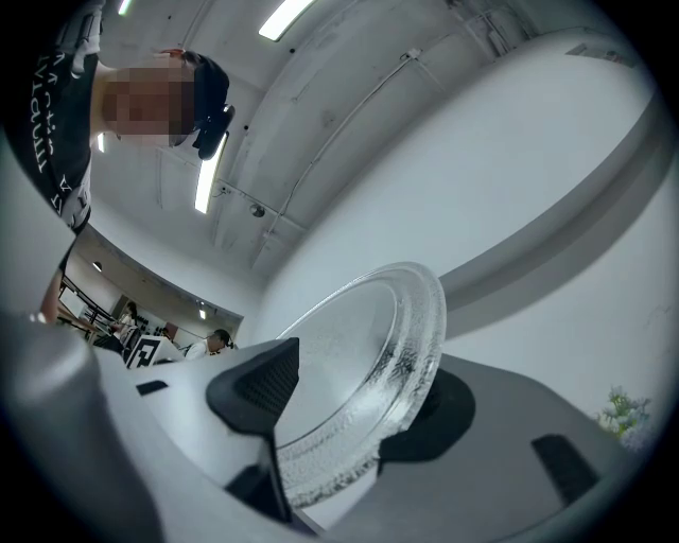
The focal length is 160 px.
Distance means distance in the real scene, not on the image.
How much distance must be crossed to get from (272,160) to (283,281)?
1556 mm

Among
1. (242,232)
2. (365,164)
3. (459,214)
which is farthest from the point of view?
(242,232)

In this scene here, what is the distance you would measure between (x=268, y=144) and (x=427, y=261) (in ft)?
7.017

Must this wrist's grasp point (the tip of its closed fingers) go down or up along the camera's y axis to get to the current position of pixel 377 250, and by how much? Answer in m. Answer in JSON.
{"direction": "up", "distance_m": 0.127}

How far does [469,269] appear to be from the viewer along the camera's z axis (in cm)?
42.1

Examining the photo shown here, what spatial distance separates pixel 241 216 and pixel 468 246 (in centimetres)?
279.6

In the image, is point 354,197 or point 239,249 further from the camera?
point 239,249

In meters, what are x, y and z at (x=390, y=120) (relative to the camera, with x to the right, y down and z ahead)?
(0.520, -1.440, 1.216)

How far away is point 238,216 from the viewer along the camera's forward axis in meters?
2.273

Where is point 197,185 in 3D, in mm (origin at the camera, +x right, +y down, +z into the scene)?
(-1671, -961, 1416)

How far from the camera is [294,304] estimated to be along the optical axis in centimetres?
131.7

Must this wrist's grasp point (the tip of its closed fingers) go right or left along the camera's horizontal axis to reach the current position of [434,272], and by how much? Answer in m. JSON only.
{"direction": "right", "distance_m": 0.320}

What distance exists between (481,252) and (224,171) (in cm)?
285.4

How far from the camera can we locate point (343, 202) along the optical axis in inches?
61.40

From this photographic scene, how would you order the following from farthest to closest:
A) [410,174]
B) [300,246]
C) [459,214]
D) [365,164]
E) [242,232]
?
[242,232] → [300,246] → [365,164] → [410,174] → [459,214]

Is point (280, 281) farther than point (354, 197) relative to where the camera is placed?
Yes

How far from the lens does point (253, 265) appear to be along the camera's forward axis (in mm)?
2904

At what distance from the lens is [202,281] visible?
223.6 cm

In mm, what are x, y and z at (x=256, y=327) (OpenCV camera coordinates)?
(-1217, 913, 2138)

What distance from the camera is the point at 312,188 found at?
182.7cm

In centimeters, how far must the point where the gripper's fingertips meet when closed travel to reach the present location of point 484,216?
59.0

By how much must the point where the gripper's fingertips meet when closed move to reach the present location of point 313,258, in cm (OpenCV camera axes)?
(-22.3, -12.2, 136.0)

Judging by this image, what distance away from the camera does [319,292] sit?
1.056 m

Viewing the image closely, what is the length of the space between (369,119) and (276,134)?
1.073 metres

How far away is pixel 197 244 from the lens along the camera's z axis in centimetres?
243.3

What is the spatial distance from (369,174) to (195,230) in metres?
3.305

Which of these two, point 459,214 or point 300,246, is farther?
point 300,246
